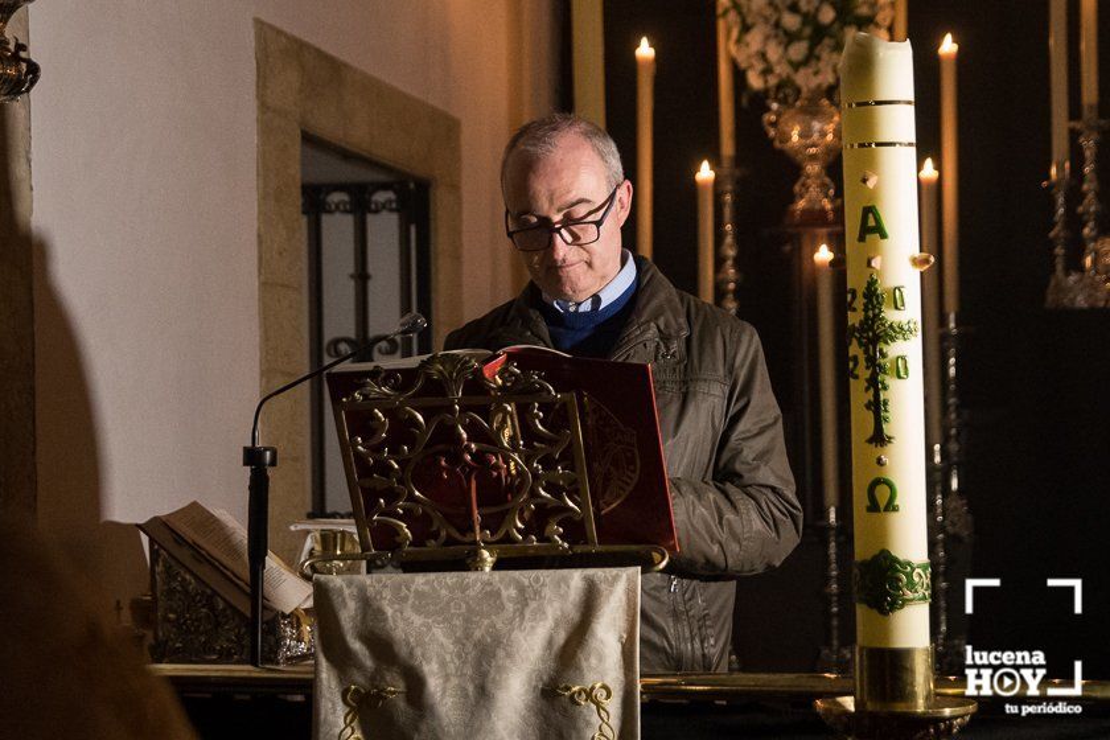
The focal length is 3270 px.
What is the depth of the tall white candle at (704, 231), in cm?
765.6
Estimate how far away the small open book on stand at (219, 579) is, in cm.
421.9
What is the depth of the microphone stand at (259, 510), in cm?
359.2
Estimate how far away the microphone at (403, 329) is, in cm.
358.8
